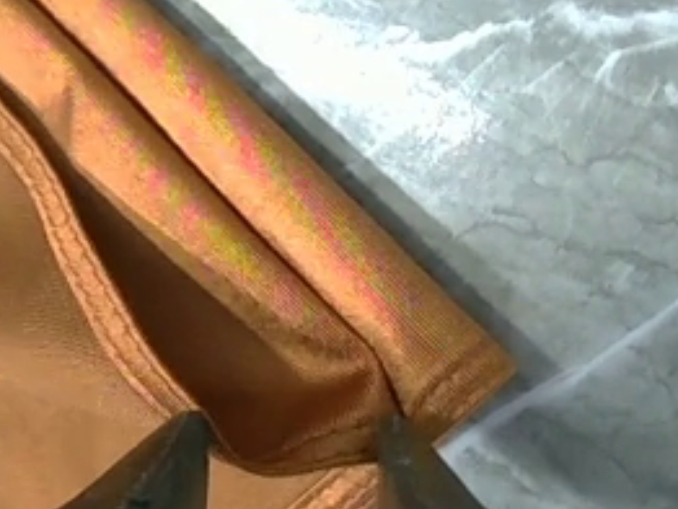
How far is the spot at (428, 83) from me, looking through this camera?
0.150 meters
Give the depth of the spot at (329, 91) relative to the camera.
0.157 meters
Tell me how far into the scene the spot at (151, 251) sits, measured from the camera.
0.172 meters
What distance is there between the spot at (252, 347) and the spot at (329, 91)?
0.044 meters
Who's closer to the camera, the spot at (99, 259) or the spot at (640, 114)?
the spot at (640, 114)
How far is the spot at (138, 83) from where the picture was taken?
0.163 meters
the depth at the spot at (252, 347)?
0.169 meters
